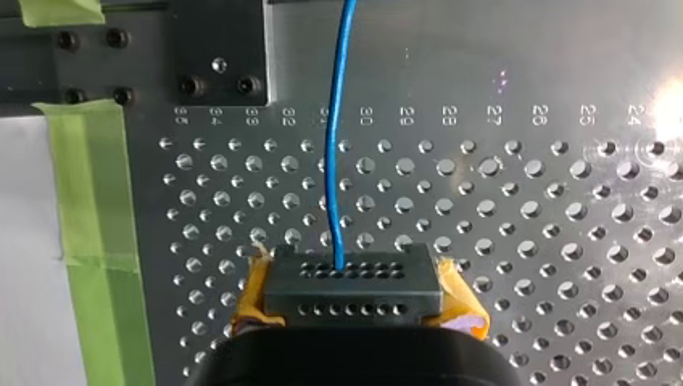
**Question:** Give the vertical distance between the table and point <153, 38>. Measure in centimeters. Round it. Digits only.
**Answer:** 0

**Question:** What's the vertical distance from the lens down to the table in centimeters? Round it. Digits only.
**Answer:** 24

